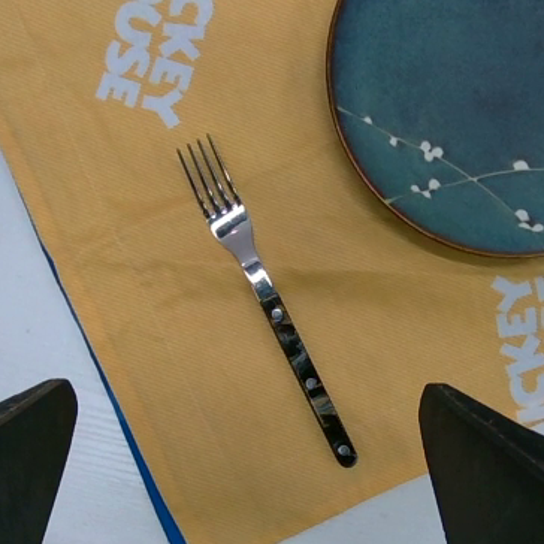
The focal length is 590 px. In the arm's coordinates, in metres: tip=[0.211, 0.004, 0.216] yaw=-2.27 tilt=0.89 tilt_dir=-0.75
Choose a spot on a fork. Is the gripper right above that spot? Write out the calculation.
Fork: pixel (226, 215)
Going straight down, the gripper lands at: (240, 355)
Error right in the image ≈ -0.008 m
Error up in the image ≈ 0.083 m
Image right, in the arm's axes = (cos(yaw), sin(yaw)) = (cos(-2.27), sin(-2.27)) = (-0.644, -0.765)
Image up, in the arm's axes = (-sin(yaw), cos(yaw)) = (0.765, -0.644)
Move = error right · image right + error up · image up = -0.008 · (-0.644, -0.765) + 0.083 · (0.765, -0.644) = (0.069, -0.047) m
New position = tip + move = (0.211, 0.004) + (0.069, -0.047) = (0.280, -0.043) m
Distance to move = √(0.069² + (-0.047)²) = 0.083 m
Lined up (within 0.02 m)? 0.083 ≥ 0.02, so no
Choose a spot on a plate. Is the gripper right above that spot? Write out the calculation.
Plate: pixel (508, 93)
Going straight down, the gripper lands at: (240, 355)
Error right in the image ≈ 0.161 m
Error up in the image ≈ 0.159 m
Image right, in the arm's axes = (cos(yaw), sin(yaw)) = (cos(-2.27), sin(-2.27)) = (-0.644, -0.765)
Image up, in the arm's axes = (-sin(yaw), cos(yaw)) = (0.765, -0.644)
Move = error right · image right + error up · image up = 0.161 · (-0.644, -0.765) + 0.159 · (0.765, -0.644) = (0.018, -0.226) m
New position = tip + move = (0.211, 0.004) + (0.018, -0.226) = (0.229, -0.222) m
Distance to move = √(0.018² + (-0.226)²) = 0.227 m
Lined up (within 0.02 m)? 0.227 ≥ 0.02, so no
